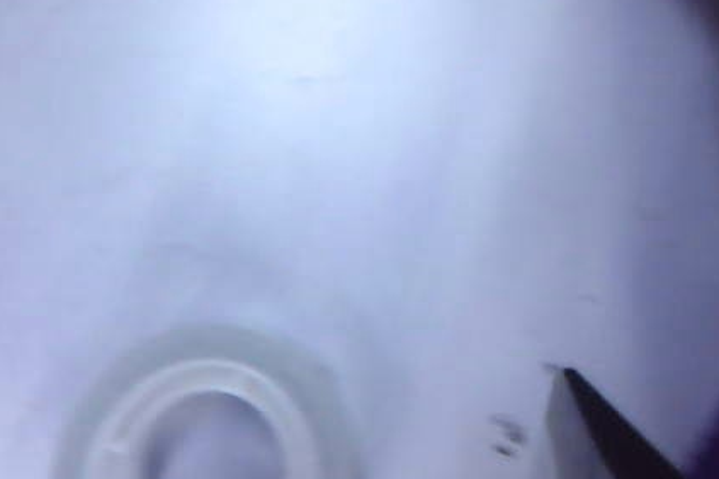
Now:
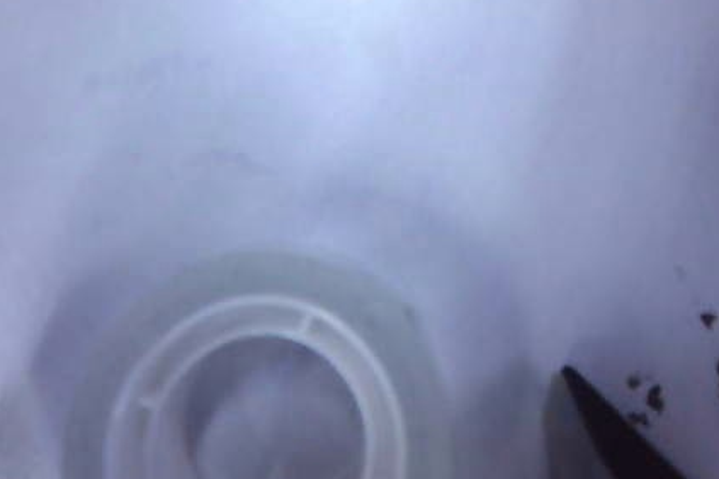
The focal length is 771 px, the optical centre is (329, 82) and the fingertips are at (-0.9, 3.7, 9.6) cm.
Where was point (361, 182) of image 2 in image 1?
[288, 271]
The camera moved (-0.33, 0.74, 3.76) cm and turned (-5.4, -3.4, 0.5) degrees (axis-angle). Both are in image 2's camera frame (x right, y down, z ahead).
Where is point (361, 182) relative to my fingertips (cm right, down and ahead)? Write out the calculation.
In image 1: (288, 271)
Lens distortion: small
Corrected for the turn = (288, 271) rotated by (5.4, 3.4, -0.5) degrees = (335, 195)
Disparity in x = 335 - 361 = -26 px
Pixels from centre = 335 - 329 = 6 px
Depth = (focal length * move right - pixels from centre * move ahead) / disparity = (771 * (-0.33) - 6 * 3.76) / (-26) = (-254.43 - 22.56) / (-26) = -276.99 / (-26) = 10.7 cm
Right of the camera = (x - centre x) * depth / focal length = (361 - 329) * 10.7 / 771 = 0.4 cm
Down from the camera = (y - centre y) * depth / focal length = (182 - 82) * 10.7 / 771 = 1.4 cm
Offset = (right, down, depth) - fingertips = (0.4, 1.4, 10.7) - (-0.9, 3.7, 9.6) = (1.3, -2.3, 1.1) cm
Is that point where the fingertips would close? no
